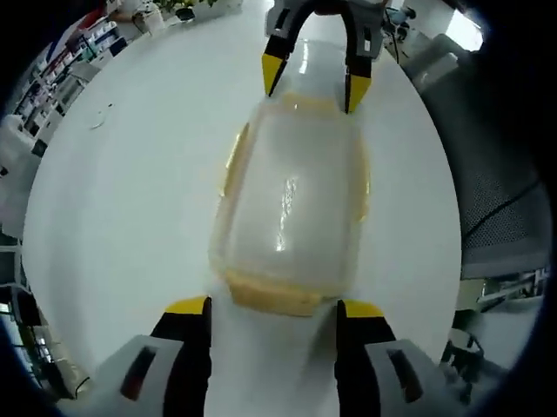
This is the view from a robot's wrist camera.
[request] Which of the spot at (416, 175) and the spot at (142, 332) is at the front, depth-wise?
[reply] spot at (142, 332)
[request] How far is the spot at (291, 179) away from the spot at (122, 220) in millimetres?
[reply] 180
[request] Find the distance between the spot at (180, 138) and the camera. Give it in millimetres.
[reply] 168
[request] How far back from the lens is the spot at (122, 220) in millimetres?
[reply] 145
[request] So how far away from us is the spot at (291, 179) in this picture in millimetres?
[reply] 152
